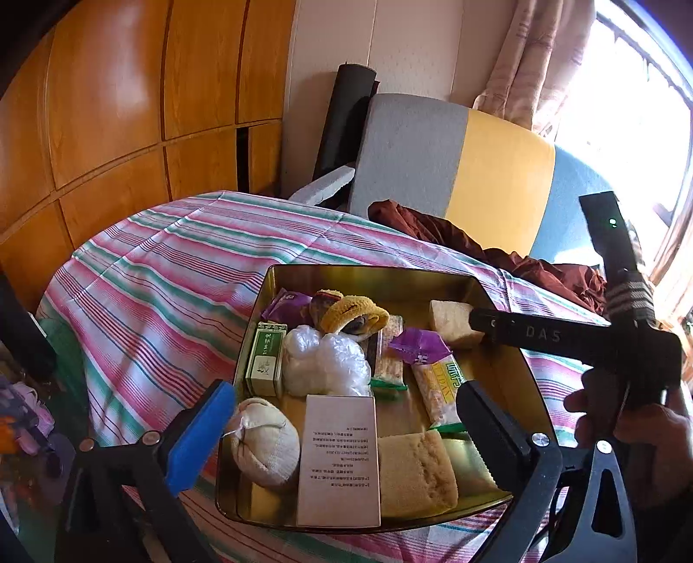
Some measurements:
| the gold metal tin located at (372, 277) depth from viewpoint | 0.34 meters. |
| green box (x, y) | (264, 361) |
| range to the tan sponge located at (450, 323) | 0.29 meters. |
